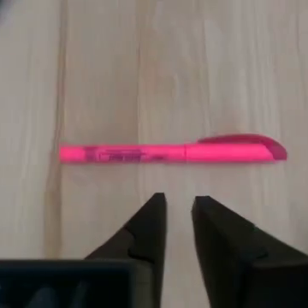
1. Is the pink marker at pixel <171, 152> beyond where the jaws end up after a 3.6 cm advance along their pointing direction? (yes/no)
yes
